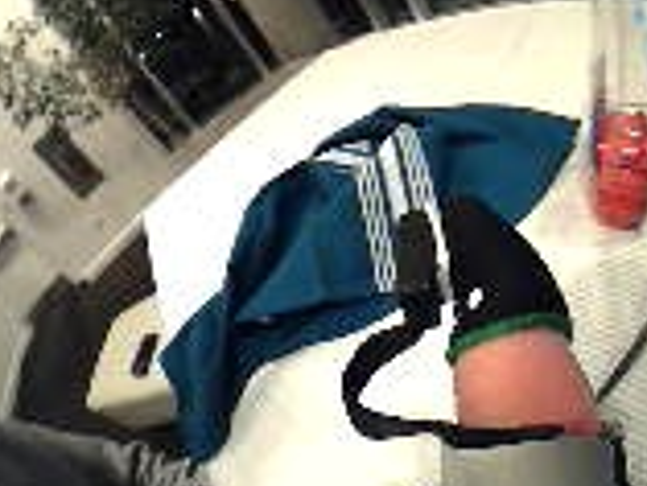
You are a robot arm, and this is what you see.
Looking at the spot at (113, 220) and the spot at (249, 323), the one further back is the spot at (113, 220).
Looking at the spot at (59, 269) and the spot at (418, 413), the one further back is the spot at (59, 269).
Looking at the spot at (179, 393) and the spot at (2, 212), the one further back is the spot at (2, 212).
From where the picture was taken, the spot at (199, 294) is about 0.46 m away.
